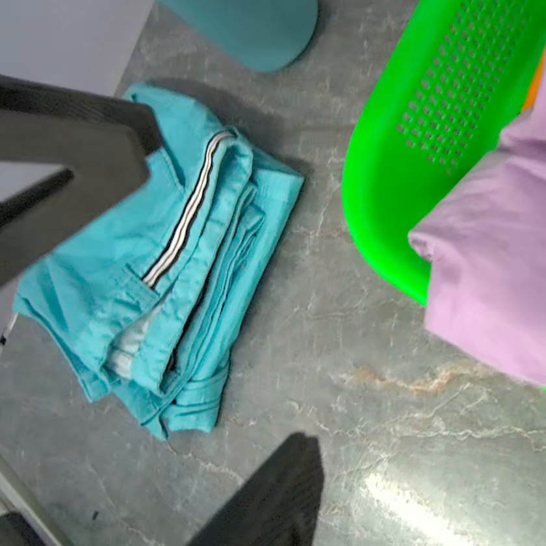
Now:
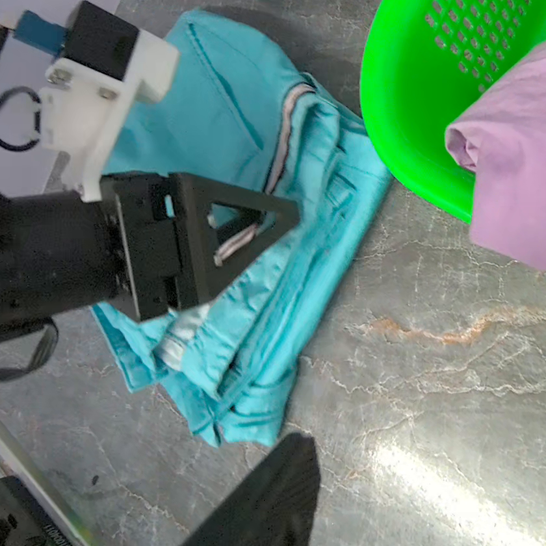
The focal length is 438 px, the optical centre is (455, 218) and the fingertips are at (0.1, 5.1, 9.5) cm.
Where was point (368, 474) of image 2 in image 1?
[347, 509]
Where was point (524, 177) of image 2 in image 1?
[463, 286]
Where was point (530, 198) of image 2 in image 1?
[467, 303]
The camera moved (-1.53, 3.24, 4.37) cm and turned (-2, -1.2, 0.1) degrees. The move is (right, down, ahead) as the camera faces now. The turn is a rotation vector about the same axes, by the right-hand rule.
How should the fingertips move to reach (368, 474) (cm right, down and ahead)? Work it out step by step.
In image 1: (347, 509)
Lens distortion: small, but non-square pixels can throw off triangulation
Depth by eye ≈ 27.2 cm
Right of the camera ≈ -5.4 cm
Down from the camera ≈ 14.9 cm
Offset = (right, down, depth) - fingertips = (-5.4, 14.9, 27.2) - (0.1, 5.1, 9.5) = (-5.5, 9.8, 17.7) cm
If I closed now, would that point be between the fingertips? no
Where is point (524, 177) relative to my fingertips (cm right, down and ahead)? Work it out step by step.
In image 1: (463, 286)
Lens distortion: small, but non-square pixels can throw off triangulation
Depth by eye ≈ 14.8 cm
Right of the camera = (x - centre x) · depth / focal length = (524 - 455) · 14.8 / 438 = 2.3 cm
Down from the camera = (y - centre y) · depth / focal length = (177 - 218) · 14.8 / 438 = -1.4 cm
Offset = (right, down, depth) - fingertips = (2.3, -1.4, 14.8) - (0.1, 5.1, 9.5) = (2.2, -6.5, 5.3) cm
If I closed now, would that point be between the fingertips? no
